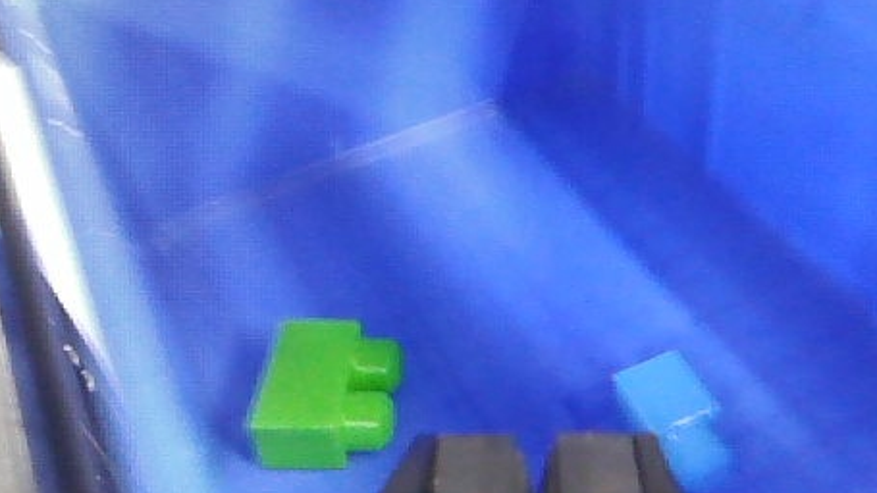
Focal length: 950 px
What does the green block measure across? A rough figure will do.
6 cm

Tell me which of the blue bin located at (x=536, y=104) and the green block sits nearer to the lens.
the green block

